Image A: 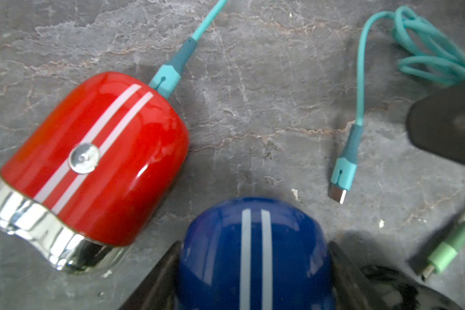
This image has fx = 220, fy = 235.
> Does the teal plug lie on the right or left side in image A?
right
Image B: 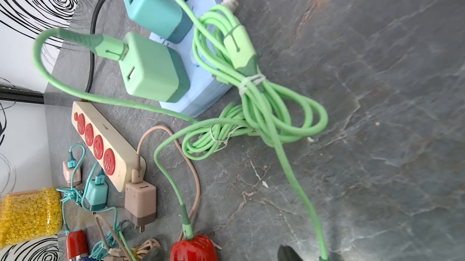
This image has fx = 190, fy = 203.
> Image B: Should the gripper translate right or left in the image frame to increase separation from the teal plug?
right
